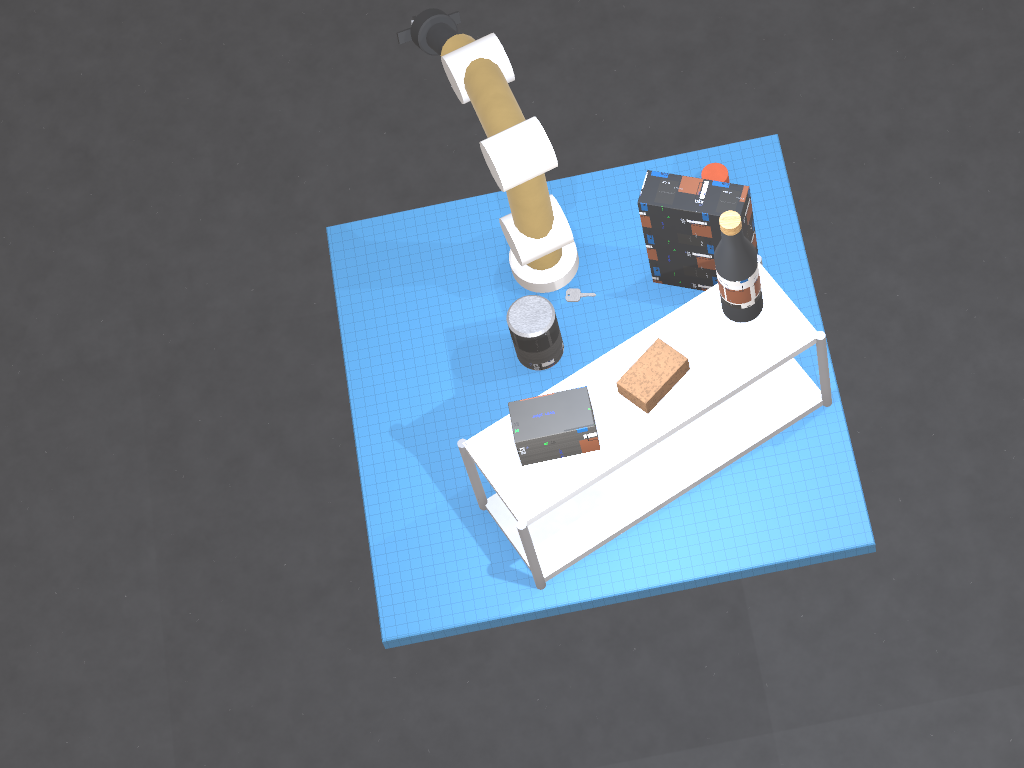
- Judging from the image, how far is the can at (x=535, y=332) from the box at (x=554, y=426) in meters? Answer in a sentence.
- The distance of the can at (x=535, y=332) from the box at (x=554, y=426) is about 0.30 m.
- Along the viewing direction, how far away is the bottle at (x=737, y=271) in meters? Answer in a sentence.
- From where the picture was taken, the bottle at (x=737, y=271) is about 3.91 m away.
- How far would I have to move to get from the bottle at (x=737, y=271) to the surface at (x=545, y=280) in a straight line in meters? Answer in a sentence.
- The direct distance between the bottle at (x=737, y=271) and the surface at (x=545, y=280) works out to 0.48 m.
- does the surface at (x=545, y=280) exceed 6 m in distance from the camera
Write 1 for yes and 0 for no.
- 0
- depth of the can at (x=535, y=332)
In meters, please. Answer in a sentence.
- The photo places the can at (x=535, y=332) at a depth of 4.18 m.
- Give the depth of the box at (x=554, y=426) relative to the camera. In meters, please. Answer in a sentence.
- The distance between the camera and the box at (x=554, y=426) comes out to 3.91 m.
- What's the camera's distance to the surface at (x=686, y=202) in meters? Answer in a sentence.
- From the viewpoint of this photo, the surface at (x=686, y=202) is 4.11 m away.
